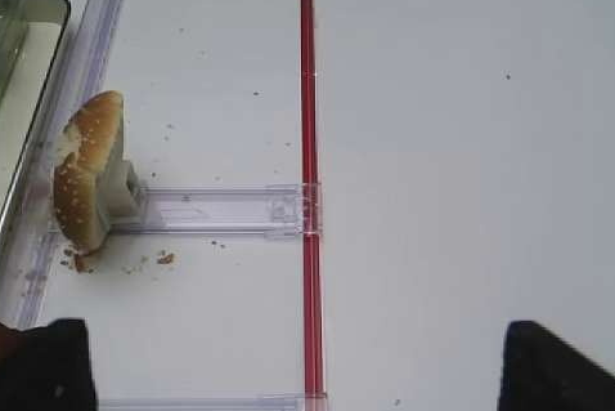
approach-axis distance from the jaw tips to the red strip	0.214 meters
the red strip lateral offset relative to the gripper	right: 0.010 meters
